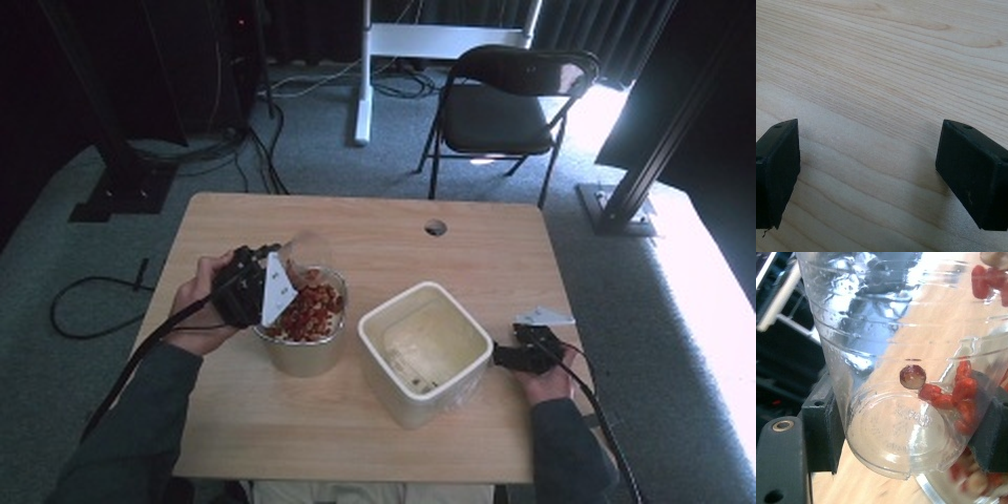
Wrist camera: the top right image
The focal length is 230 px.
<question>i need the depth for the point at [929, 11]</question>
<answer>0.170 metres</answer>
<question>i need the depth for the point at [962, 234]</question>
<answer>0.099 metres</answer>
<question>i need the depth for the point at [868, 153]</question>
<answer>0.111 metres</answer>
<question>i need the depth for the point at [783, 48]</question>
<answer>0.138 metres</answer>
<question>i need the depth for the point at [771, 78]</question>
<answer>0.126 metres</answer>
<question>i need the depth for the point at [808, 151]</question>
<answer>0.107 metres</answer>
